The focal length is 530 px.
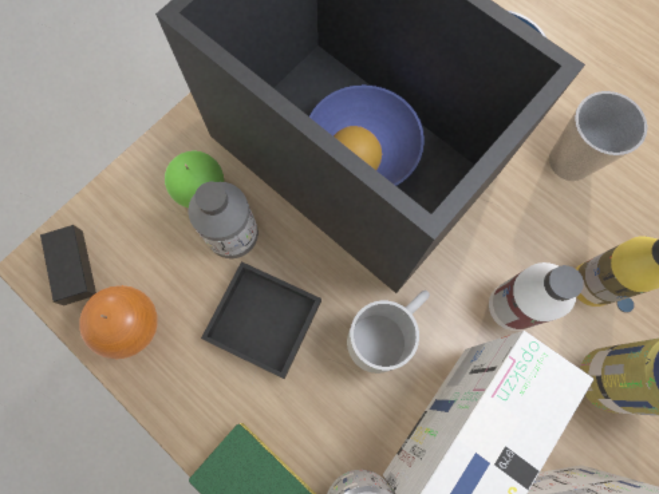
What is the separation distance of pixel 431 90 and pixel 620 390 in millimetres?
359

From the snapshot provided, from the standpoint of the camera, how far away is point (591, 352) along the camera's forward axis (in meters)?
0.57

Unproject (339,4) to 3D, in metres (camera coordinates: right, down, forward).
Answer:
(0.011, -0.270, 0.583)

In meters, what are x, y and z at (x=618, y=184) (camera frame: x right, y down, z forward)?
(0.351, -0.077, 0.640)

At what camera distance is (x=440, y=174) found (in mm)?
638

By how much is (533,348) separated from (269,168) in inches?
12.57

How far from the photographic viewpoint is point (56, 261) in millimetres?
582

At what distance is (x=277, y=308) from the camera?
59.3cm

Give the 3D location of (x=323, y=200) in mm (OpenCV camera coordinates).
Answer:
(-6, -47, 517)

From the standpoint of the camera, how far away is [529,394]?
0.40 m

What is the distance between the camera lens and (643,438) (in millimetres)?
562

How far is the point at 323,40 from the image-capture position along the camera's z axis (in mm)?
667

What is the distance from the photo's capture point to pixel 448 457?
386mm

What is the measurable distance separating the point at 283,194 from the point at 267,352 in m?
0.18

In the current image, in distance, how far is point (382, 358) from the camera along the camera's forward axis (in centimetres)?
57.8
